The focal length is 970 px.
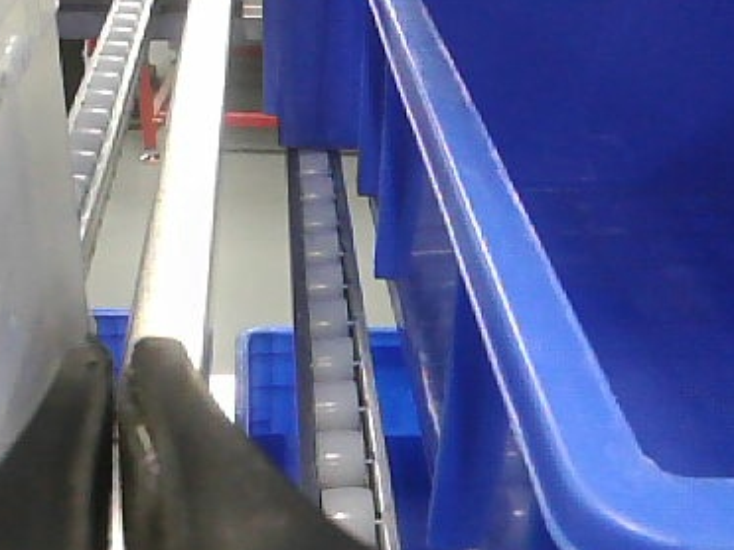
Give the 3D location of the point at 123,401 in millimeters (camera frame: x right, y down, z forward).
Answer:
(-28, 14, 108)

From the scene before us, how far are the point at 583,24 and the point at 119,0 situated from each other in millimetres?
531

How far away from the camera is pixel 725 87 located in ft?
2.04

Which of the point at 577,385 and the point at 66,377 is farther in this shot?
the point at 577,385

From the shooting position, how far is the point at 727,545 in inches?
6.48

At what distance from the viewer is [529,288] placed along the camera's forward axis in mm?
224

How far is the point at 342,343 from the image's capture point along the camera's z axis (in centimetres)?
52.1

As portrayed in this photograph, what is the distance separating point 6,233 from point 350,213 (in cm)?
31.7

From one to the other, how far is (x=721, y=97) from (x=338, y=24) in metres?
0.24

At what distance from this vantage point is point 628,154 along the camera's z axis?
0.63m

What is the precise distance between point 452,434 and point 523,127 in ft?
1.08

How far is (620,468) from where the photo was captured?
0.18 m

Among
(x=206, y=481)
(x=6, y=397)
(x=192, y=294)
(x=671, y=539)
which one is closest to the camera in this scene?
(x=206, y=481)

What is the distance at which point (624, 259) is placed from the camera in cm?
57.5

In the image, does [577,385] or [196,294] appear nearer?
[577,385]

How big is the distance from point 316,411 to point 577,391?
0.987ft

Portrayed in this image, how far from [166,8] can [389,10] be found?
66.8cm

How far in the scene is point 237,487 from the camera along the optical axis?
8.2 cm

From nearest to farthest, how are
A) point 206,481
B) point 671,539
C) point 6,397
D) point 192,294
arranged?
1. point 206,481
2. point 671,539
3. point 6,397
4. point 192,294

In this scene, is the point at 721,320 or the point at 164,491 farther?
the point at 721,320

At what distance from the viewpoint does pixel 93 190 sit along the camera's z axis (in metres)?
0.64

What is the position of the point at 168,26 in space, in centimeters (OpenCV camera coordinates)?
(-20.5, -25.8, 99.7)

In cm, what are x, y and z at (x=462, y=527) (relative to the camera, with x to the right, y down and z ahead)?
(3.4, 8.9, 34.7)
